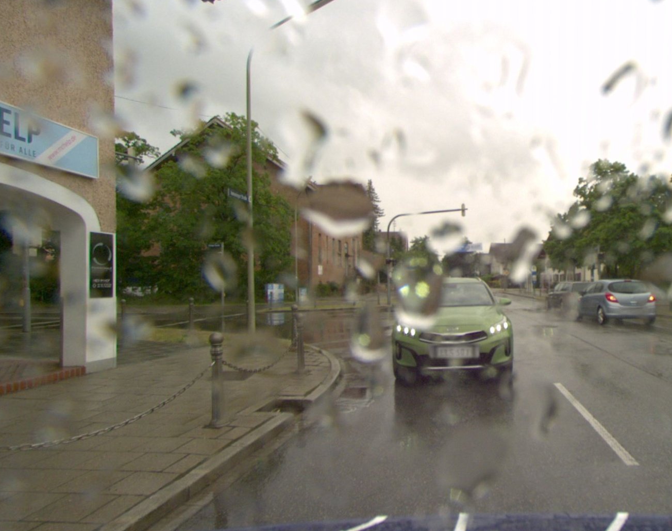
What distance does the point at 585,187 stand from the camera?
47493 millimetres

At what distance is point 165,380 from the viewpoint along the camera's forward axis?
814 cm

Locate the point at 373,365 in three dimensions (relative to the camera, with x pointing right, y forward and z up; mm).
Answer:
(803, 9113, -1922)

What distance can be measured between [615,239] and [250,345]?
42108 millimetres

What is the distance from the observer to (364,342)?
40.2ft

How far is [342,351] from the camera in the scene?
35.9ft

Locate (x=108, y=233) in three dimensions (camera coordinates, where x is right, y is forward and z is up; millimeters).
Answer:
(-3238, 8396, 468)

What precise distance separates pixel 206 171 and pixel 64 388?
1157 inches

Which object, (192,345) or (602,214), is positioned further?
(602,214)

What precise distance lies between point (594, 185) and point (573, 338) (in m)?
44.5

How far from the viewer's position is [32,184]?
730cm

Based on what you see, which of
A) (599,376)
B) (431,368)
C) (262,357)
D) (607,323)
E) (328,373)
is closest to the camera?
(431,368)

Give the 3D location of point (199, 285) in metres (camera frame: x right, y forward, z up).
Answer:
(-8.07, 33.80, -1.37)

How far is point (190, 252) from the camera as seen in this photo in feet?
111

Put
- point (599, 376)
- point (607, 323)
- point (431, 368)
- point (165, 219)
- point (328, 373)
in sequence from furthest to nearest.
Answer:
point (165, 219), point (607, 323), point (328, 373), point (599, 376), point (431, 368)

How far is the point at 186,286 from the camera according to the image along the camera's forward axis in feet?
112

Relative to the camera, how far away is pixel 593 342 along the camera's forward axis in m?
9.98

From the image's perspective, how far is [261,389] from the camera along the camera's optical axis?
23.8 feet

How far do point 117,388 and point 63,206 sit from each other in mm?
2600

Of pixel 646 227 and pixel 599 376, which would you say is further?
pixel 646 227

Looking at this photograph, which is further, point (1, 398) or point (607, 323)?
point (607, 323)

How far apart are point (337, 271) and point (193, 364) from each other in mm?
43553

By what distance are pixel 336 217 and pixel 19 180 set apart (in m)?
46.2
